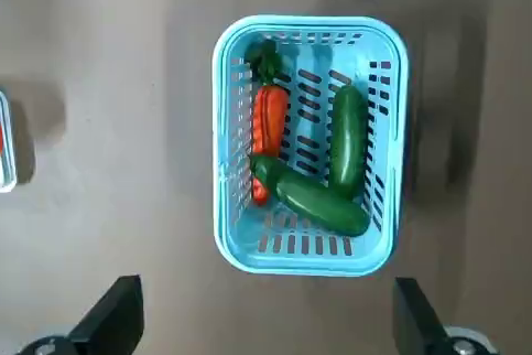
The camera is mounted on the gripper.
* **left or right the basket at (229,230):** Left.
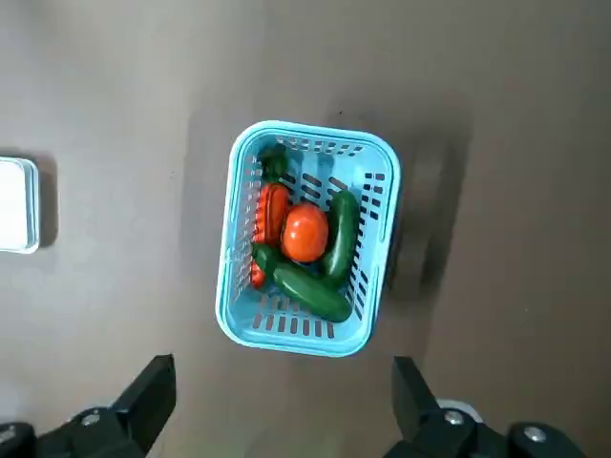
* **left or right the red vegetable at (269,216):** Left.
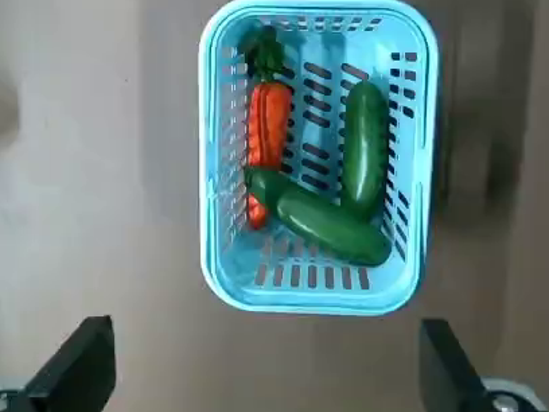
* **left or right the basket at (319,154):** Right.
